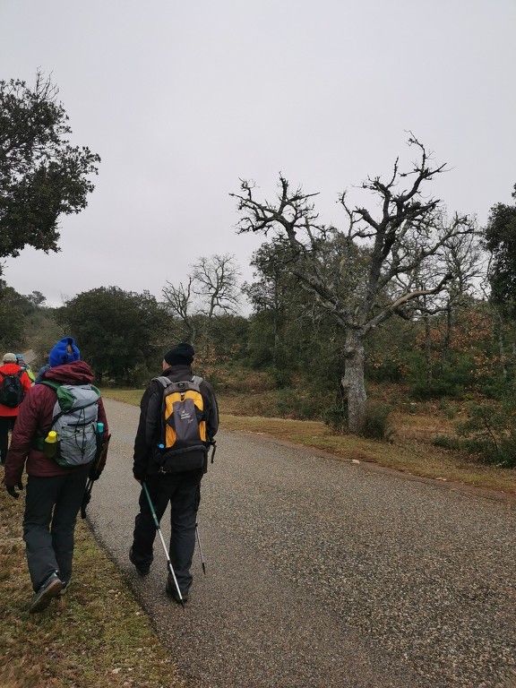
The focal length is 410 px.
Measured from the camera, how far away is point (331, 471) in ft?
25.1

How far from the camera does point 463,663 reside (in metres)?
2.65

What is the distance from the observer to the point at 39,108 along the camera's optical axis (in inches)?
440

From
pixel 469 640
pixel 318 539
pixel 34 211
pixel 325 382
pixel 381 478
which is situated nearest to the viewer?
pixel 469 640

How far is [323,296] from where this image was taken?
12727 mm

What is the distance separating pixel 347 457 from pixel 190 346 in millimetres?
6325

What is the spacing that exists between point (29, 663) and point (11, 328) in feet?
152

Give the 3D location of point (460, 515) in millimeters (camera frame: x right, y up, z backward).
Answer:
(2705, -2287, -5465)

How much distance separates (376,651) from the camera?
2.73 m

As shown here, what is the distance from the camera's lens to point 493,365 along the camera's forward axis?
21688 millimetres

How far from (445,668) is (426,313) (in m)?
12.1

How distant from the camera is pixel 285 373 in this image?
90.1 feet

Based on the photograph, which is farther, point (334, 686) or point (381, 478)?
point (381, 478)

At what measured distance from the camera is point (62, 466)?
3156 millimetres

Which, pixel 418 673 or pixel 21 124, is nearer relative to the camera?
pixel 418 673

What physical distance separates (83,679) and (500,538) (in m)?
4.47

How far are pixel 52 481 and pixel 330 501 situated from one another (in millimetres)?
3953

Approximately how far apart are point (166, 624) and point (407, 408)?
1915 cm

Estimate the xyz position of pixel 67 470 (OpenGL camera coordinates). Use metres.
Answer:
(-1.49, -0.99, -3.21)

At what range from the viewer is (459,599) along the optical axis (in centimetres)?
340

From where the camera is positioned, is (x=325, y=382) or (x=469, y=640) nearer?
(x=469, y=640)

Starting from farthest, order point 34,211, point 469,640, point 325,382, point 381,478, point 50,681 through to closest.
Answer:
1. point 325,382
2. point 34,211
3. point 381,478
4. point 469,640
5. point 50,681

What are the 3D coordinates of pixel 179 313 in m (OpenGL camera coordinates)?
(-6.40, 2.53, -33.50)
